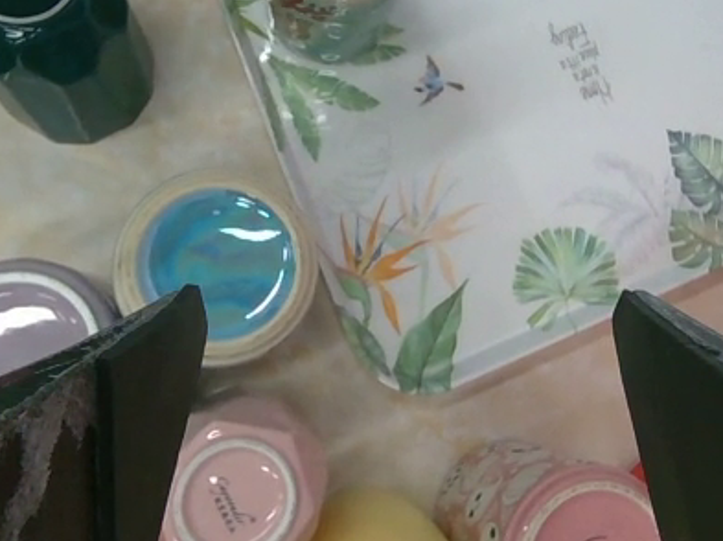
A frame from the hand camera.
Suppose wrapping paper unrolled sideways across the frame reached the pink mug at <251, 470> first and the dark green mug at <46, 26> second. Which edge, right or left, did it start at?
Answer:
right
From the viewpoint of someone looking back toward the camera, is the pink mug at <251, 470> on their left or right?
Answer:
right
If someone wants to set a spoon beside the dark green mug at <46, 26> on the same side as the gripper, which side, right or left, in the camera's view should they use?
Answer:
right
